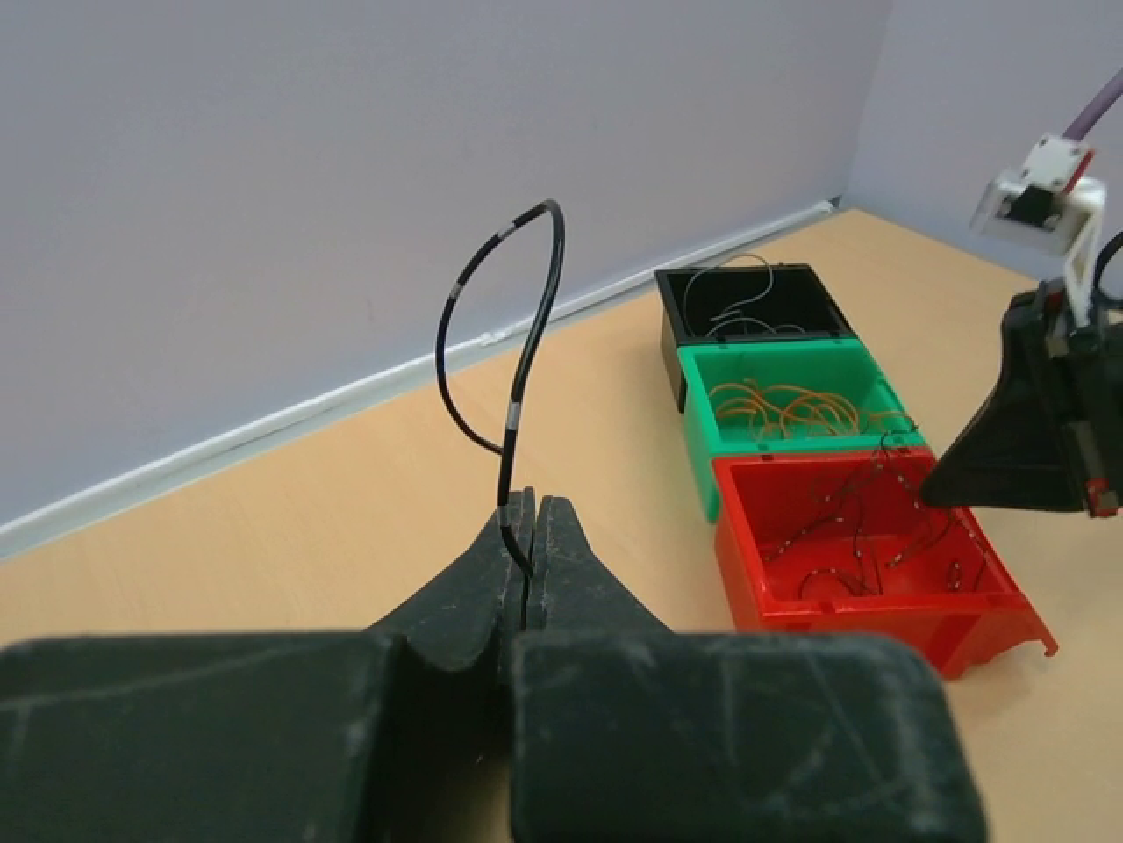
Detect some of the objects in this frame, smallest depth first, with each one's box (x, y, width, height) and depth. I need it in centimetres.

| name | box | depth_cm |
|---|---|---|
| red plastic bin | [714, 446, 344, 232] | 48.0 |
| green plastic bin | [679, 339, 247, 183] | 54.5 |
| black plastic bin | [656, 263, 199, 150] | 62.8 |

